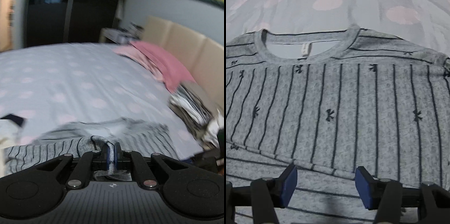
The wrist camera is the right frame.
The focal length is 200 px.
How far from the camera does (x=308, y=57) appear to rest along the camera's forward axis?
1.145 ft

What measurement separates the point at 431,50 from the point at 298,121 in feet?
0.80

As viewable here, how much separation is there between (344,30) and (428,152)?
0.913 feet

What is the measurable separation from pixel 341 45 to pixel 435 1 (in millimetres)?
269

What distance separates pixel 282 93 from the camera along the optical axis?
31.7 centimetres

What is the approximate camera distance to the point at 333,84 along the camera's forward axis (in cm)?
30.5

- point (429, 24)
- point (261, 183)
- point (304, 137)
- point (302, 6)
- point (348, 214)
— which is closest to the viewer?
point (261, 183)

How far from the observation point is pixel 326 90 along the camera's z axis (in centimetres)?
30.3

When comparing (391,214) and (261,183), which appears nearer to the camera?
(391,214)

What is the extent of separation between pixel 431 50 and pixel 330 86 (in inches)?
7.09

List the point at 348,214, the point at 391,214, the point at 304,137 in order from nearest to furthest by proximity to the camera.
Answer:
the point at 391,214
the point at 348,214
the point at 304,137

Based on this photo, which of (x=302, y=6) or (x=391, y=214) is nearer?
(x=391, y=214)

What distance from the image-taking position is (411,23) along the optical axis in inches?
13.96

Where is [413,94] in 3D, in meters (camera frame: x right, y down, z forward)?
(0.106, -0.025, 0.270)

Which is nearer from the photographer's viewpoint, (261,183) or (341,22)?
(261,183)

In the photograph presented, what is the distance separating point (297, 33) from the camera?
16.03 inches

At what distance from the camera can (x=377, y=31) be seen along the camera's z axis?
36.1 cm

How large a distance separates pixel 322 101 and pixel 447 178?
0.20 m

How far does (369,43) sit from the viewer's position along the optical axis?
0.34 m

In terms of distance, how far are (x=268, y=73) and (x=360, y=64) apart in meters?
0.16

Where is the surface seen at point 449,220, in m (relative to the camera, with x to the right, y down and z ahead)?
(0.040, 0.037, 0.055)

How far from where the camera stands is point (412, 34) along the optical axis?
13.41 inches

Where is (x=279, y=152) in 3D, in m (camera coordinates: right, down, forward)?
(-0.080, 0.055, 0.263)
